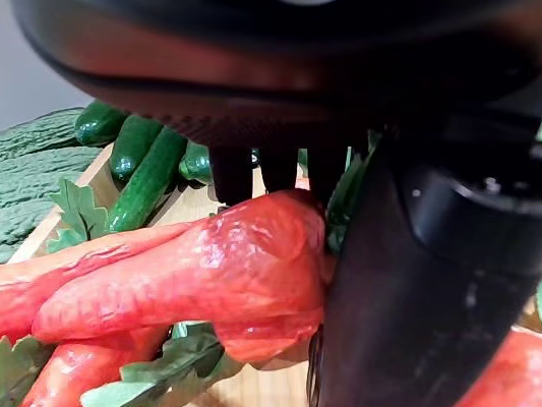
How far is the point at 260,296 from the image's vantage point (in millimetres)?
71

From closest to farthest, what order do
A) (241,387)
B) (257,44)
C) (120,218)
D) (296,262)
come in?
1. (257,44)
2. (296,262)
3. (241,387)
4. (120,218)

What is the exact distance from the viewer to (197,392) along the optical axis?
0.375 feet

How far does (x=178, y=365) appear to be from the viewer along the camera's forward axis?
0.350 ft

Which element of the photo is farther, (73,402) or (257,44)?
(73,402)

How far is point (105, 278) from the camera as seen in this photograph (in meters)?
0.088

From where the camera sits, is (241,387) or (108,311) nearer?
(108,311)

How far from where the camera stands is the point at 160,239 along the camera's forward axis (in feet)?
0.336

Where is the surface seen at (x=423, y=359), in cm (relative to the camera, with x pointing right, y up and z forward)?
(2.9, -3.0, 5.5)

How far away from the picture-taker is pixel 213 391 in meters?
0.134

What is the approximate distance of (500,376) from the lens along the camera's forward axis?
0.239ft

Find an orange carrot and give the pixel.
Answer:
(206,275)

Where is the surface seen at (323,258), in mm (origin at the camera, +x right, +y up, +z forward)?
(13, -13, 73)

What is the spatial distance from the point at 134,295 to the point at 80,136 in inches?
12.29

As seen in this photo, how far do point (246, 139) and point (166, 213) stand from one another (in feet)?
0.723

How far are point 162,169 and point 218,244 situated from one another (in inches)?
9.77

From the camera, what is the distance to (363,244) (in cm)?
5.8

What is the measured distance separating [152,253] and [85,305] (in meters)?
0.023
